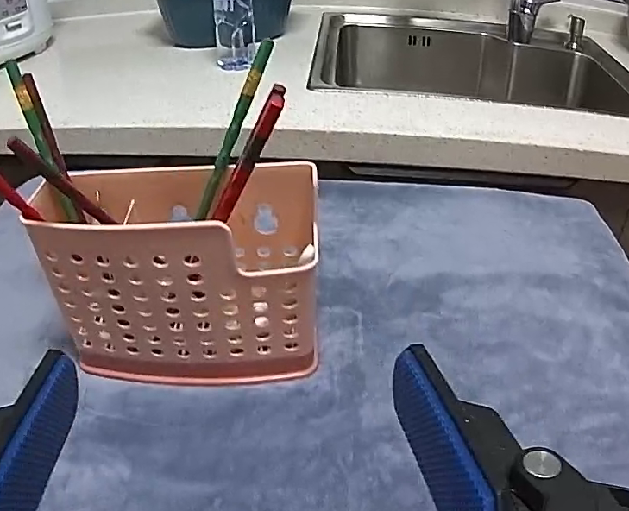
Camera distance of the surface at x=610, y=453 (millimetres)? About 315 millimetres.
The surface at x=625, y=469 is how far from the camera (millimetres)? About 304 millimetres.
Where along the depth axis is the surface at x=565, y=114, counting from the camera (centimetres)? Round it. About 65 centimetres.
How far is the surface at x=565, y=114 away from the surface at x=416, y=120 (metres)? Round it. About 0.22 metres.
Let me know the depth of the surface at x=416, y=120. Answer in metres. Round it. About 0.61 metres.
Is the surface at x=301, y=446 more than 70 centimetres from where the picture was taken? No.
